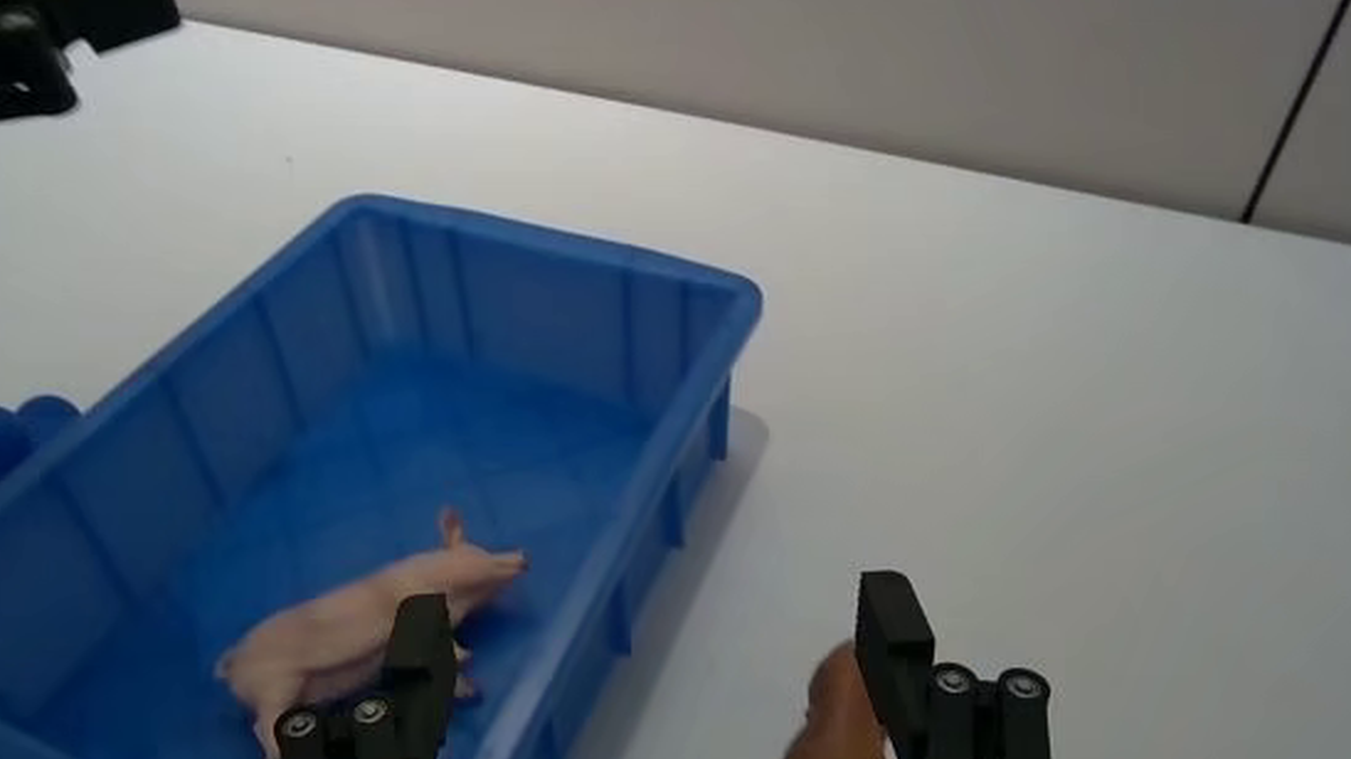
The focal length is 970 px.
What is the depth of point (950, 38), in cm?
50.6
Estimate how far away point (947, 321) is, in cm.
43.6
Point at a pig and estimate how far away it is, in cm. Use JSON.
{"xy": [316, 651], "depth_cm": 28.0}
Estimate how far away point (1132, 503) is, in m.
0.35
